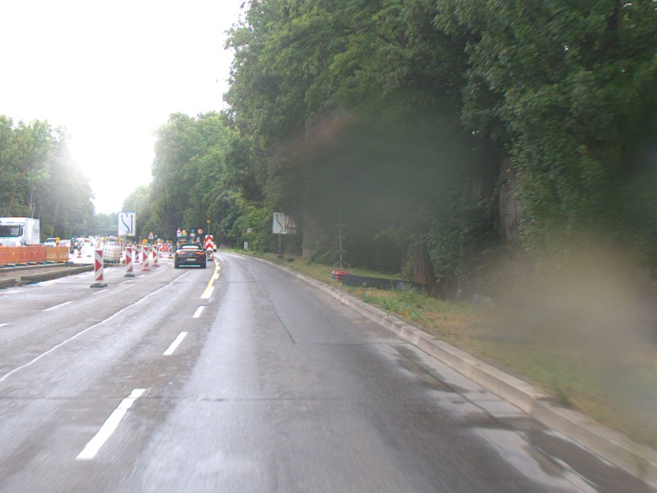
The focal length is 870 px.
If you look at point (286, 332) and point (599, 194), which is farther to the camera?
point (286, 332)

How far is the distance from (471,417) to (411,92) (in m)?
16.0

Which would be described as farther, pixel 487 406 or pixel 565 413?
pixel 487 406

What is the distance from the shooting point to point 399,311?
17.5m

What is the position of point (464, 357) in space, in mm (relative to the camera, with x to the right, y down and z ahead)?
(1701, 1323, 10956)

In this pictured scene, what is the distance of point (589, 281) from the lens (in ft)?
48.1

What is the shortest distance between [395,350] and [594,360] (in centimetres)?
301

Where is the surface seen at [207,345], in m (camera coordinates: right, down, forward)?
(-1.85, 1.43, 13.11)

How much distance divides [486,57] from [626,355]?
5.91 metres

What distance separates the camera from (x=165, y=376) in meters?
10.1

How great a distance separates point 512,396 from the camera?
9003 mm

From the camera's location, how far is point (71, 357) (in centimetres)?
1152

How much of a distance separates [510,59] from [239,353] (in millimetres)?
6373

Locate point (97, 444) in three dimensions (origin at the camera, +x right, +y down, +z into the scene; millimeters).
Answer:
(-1797, 1470, 6664)

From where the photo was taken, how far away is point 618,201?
1411cm

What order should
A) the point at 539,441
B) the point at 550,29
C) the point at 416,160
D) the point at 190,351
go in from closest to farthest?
the point at 539,441, the point at 190,351, the point at 550,29, the point at 416,160

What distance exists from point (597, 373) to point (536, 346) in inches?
101

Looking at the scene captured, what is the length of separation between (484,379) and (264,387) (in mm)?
2530

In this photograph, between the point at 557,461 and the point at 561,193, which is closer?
the point at 557,461

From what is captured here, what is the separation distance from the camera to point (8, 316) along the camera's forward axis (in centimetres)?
1753

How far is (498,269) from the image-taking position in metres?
23.4

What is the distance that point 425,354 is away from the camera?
40.2 feet

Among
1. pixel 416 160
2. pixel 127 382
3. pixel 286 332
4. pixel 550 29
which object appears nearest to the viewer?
pixel 127 382
